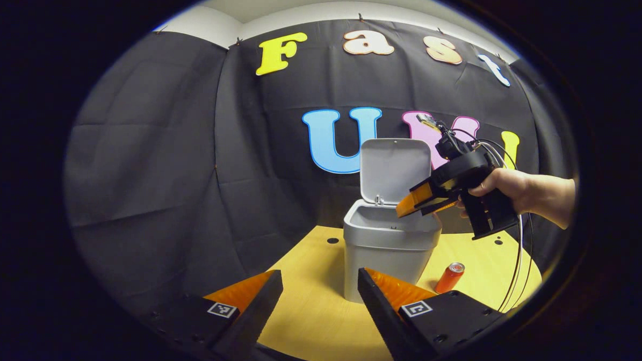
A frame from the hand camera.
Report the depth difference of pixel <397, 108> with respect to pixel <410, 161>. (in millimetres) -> ~168 millimeters.
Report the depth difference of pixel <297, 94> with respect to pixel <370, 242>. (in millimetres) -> ~365 millimeters.
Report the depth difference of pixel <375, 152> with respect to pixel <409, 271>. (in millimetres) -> ~137 millimeters.
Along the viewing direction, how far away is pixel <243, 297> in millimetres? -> ~81 millimeters.
